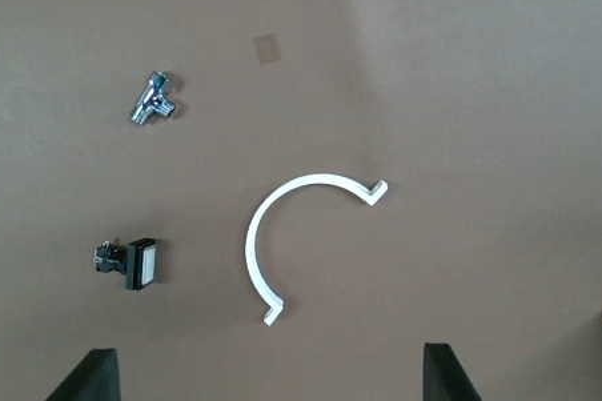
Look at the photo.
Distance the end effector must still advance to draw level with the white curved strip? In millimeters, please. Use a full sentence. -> To be level with the white curved strip, the gripper must still advance 391 mm.
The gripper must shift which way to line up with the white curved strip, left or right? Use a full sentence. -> From the hand's current position, the white curved strip is to the right.
